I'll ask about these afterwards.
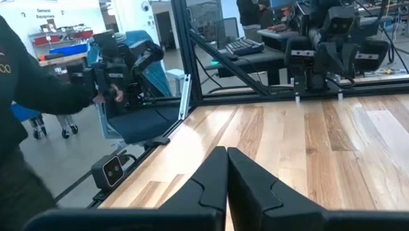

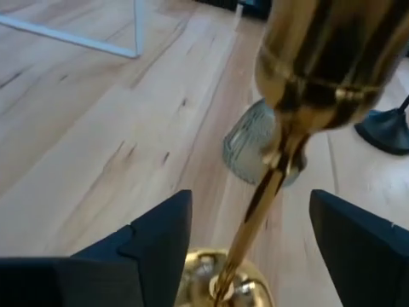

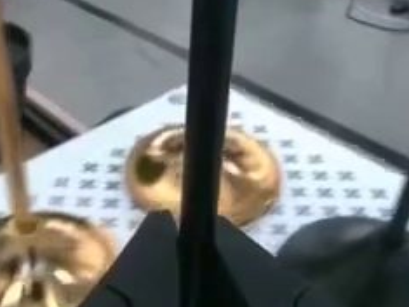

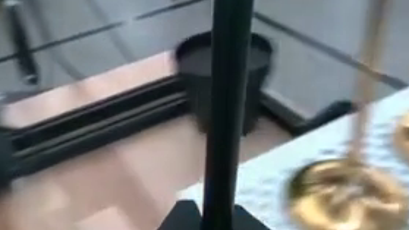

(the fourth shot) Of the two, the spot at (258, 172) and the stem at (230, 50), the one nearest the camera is the stem at (230, 50).
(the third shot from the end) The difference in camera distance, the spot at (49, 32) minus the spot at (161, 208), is 0.27 meters.
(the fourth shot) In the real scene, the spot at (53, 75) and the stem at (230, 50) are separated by 2.53 meters, point to point.
